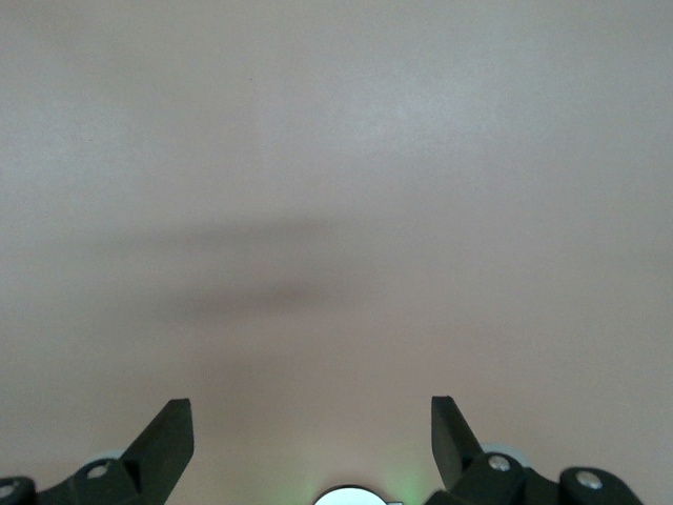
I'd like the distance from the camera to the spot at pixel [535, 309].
roughly 24.6 in
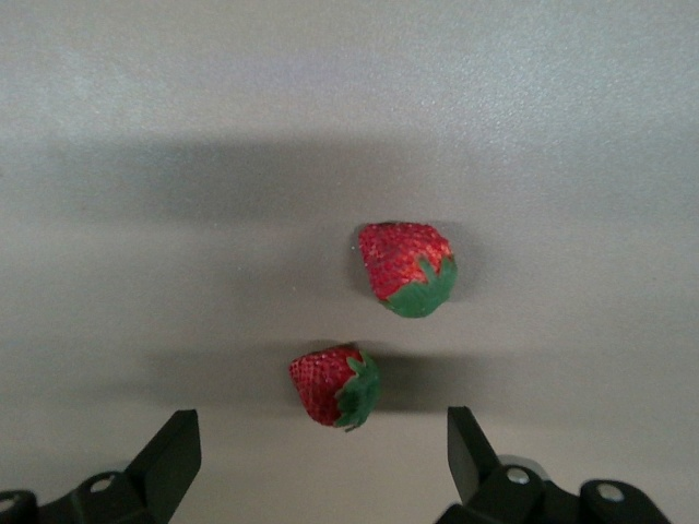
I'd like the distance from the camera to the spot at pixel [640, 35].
roughly 5.3 in
